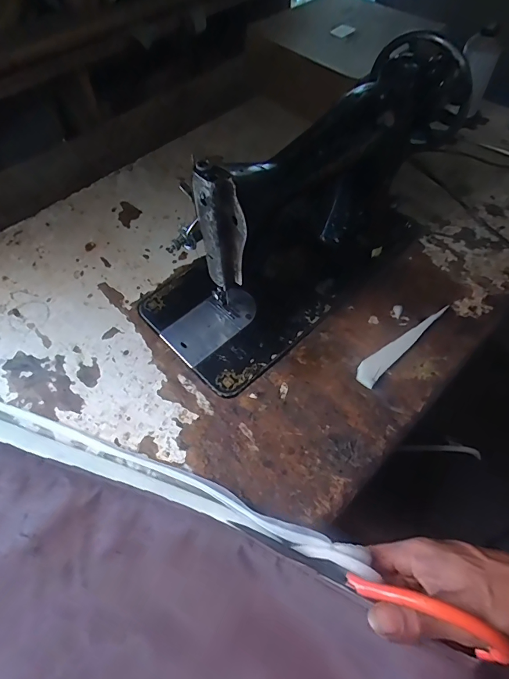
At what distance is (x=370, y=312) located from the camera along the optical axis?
483 millimetres

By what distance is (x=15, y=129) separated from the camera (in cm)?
61.2

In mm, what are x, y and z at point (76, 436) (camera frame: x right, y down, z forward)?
(-179, 97, 406)

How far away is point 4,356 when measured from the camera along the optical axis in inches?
18.17

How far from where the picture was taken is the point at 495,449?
1170mm

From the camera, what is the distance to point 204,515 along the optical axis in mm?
346

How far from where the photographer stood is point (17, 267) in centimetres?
52.9

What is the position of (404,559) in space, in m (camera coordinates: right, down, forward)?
(0.116, 0.170, 0.316)

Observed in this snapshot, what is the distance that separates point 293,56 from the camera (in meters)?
0.627

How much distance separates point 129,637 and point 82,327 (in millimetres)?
313

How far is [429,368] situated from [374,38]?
69.1 centimetres

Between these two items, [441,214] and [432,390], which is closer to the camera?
[432,390]

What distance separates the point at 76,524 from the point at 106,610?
0.230 ft

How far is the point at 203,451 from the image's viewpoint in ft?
1.309

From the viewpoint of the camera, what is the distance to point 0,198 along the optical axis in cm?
63.2

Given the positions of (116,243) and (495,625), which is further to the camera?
(116,243)

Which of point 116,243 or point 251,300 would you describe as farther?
point 116,243

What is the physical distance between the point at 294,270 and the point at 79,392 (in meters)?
0.294

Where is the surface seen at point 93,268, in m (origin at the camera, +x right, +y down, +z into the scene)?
(-0.216, -0.095, 0.526)

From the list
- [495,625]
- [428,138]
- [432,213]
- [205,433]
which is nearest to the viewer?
[495,625]

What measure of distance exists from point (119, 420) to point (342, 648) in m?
0.275

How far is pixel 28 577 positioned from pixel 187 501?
0.135m

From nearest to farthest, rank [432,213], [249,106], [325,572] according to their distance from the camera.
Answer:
[325,572], [432,213], [249,106]
